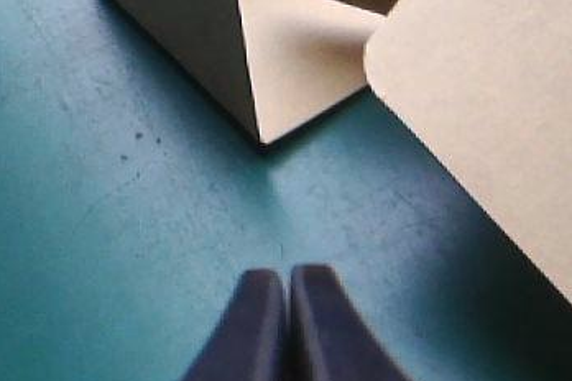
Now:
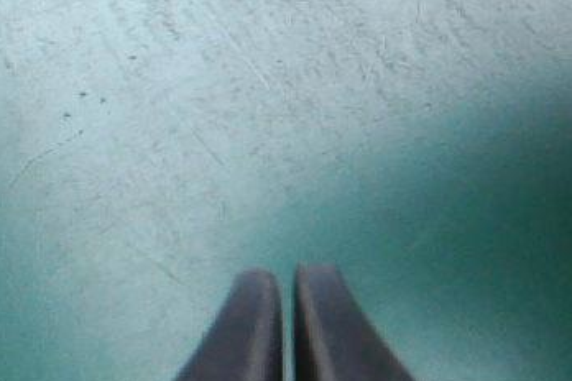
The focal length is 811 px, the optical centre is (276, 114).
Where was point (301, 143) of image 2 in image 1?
[354, 181]
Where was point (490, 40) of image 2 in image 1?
hidden
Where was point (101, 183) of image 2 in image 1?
[160, 227]
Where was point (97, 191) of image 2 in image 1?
[157, 235]
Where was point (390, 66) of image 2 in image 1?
hidden
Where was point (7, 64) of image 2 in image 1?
[64, 106]
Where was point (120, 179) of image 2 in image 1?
[179, 223]
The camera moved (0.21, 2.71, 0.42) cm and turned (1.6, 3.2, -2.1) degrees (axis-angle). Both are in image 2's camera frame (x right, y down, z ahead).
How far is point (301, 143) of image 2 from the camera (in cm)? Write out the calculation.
Same point in image 1: (354, 181)
Lens distortion: small
With the camera's turn undone = (354, 181) rotated by (-1.6, -3.2, 2.1) degrees = (306, 206)
Parallax in y = 206 − 143 = 63 px
Pixels from centre = 206 − 114 = 92 px
Depth = (focal length × move down − pixels from centre × move ahead) / parallax = (811 × 2.71 − 92 × 0.42) / 63 = (2197.81 − 38.64) / 63 = 2159.17 / 63 = 34.3 cm
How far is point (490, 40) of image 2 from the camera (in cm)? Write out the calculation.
Same point in image 1: hidden, so can't triangulate
Estimated depth ≈ 37.6 cm
